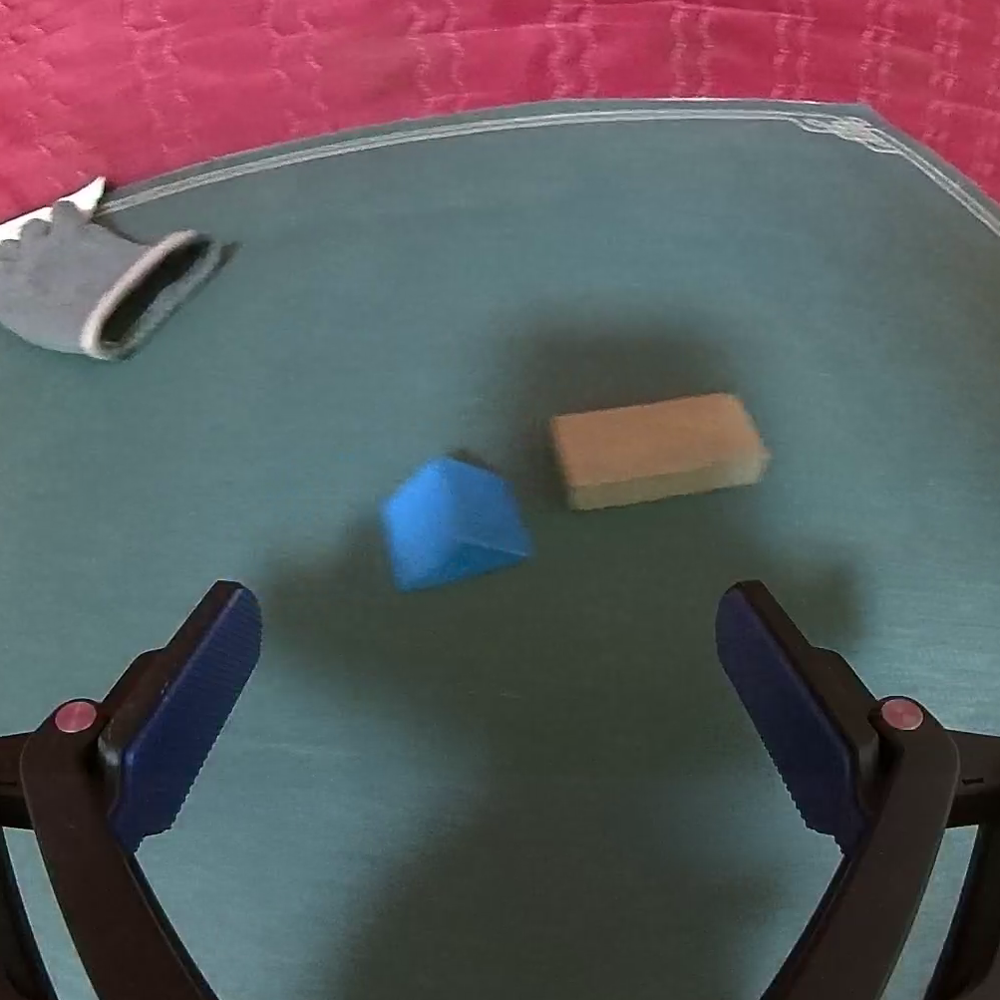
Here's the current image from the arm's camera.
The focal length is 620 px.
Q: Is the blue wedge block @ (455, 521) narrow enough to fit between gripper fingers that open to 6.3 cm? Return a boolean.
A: true
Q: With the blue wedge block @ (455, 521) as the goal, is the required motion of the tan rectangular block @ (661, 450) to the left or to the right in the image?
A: left
